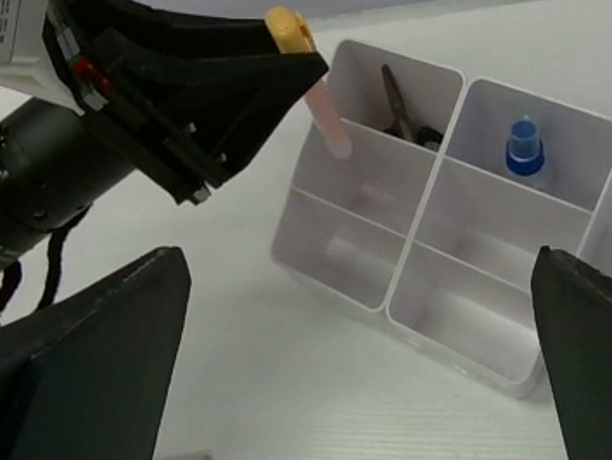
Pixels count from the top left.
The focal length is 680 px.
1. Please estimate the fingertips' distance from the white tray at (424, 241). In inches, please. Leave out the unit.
11.4
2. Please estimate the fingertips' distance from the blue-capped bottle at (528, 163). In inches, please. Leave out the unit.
10.8
